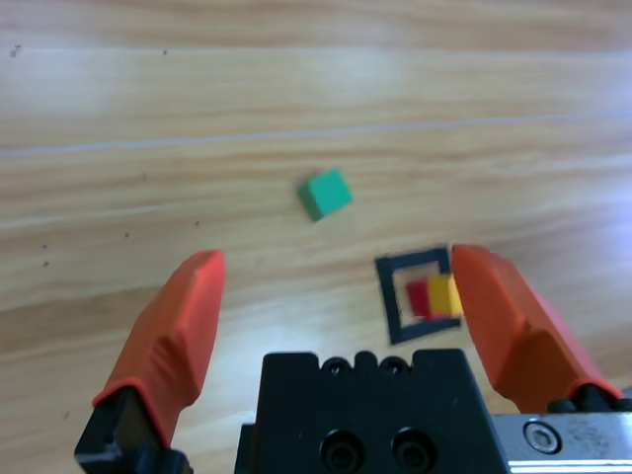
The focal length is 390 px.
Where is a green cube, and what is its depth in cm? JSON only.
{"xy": [326, 193], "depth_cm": 39.9}
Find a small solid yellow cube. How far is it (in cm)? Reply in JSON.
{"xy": [441, 285], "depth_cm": 40.0}
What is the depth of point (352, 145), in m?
0.460
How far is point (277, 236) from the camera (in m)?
0.419
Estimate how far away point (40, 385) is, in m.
0.338
